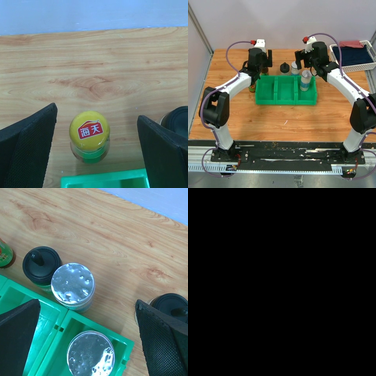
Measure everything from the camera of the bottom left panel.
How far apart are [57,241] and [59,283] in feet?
0.679

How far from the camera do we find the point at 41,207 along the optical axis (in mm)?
420

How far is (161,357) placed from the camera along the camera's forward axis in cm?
9.0

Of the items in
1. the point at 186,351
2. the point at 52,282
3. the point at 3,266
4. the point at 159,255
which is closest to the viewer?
the point at 186,351

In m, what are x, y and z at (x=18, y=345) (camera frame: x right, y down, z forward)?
(-0.050, 0.042, 0.111)

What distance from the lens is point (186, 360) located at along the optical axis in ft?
0.214

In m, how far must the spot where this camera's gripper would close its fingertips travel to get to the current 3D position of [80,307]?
0.098

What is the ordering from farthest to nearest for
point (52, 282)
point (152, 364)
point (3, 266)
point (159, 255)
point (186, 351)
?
point (159, 255) → point (3, 266) → point (52, 282) → point (152, 364) → point (186, 351)

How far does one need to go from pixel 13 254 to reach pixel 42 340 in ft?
0.663

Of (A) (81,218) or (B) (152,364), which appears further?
(A) (81,218)

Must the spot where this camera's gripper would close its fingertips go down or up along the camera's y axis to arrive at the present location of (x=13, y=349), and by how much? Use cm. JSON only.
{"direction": "down", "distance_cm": 2.3}

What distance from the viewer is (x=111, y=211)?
1.378ft

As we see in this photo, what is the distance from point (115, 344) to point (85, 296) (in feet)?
0.384

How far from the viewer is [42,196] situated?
16.86 inches

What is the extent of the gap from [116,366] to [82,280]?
0.150 m

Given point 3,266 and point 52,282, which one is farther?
point 3,266

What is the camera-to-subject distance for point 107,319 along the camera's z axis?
14.00 inches

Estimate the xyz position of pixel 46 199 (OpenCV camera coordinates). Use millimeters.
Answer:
(-121, -212, 427)

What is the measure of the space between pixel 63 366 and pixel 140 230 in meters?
0.347

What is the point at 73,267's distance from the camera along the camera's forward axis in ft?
0.739

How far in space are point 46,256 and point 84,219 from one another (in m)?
0.190

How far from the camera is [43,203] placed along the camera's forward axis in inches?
16.66

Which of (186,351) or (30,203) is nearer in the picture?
(186,351)

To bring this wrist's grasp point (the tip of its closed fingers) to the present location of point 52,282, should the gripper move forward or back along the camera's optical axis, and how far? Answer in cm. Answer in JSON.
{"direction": "forward", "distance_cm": 7.1}

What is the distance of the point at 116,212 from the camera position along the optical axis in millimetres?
419

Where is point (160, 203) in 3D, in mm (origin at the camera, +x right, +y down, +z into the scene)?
(157, -186, 393)

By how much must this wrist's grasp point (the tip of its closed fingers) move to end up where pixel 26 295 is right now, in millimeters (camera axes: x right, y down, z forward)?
(-109, 5, 141)
